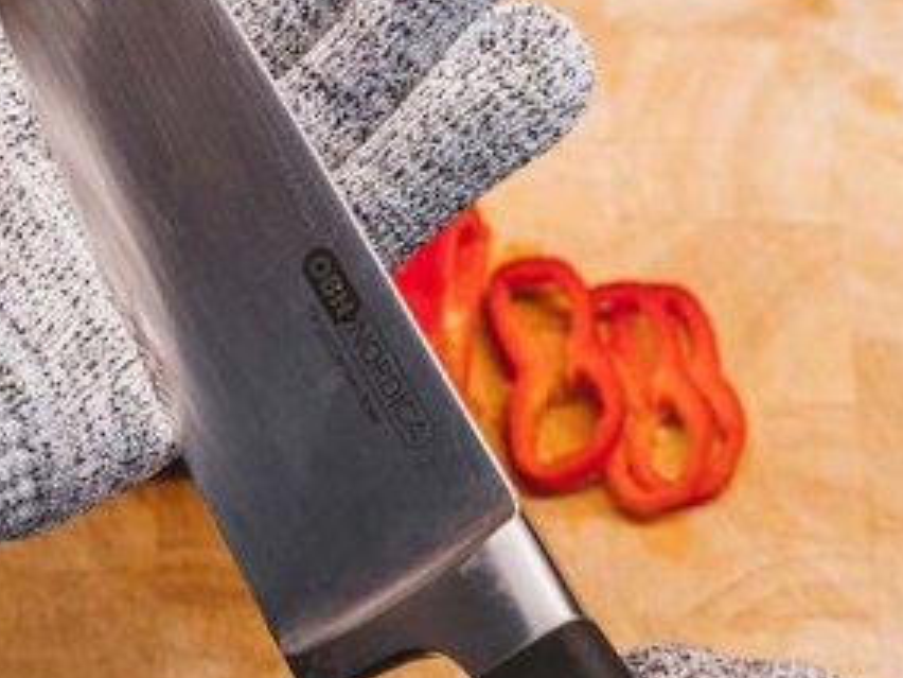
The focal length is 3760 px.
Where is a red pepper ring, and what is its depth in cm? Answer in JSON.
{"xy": [551, 370], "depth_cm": 87.3}
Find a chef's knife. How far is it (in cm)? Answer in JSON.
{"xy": [278, 310], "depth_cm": 75.4}
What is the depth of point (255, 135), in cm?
75.2
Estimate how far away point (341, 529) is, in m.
0.754
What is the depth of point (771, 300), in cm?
89.3
